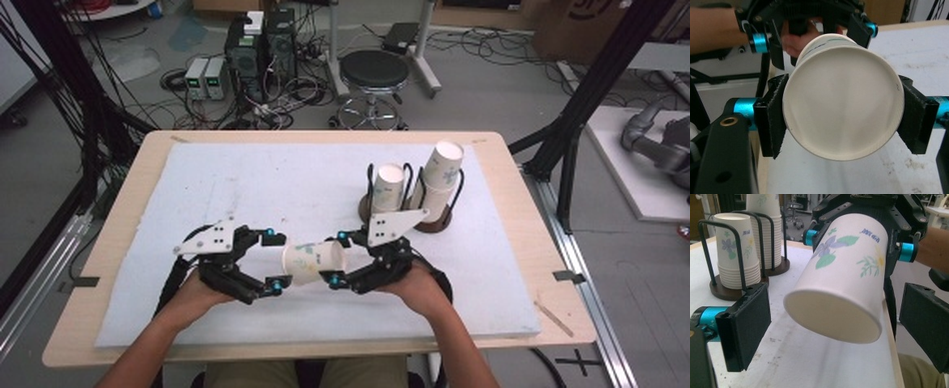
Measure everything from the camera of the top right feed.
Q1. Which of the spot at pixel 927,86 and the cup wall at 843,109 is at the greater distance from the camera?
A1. the spot at pixel 927,86

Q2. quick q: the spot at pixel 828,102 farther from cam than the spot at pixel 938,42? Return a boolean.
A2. false

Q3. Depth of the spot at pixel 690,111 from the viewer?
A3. roughly 448 mm

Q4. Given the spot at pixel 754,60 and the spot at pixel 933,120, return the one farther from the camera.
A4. the spot at pixel 754,60

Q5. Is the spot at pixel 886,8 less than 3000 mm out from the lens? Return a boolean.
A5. true

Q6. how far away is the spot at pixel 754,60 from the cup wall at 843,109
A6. roughly 1719 mm

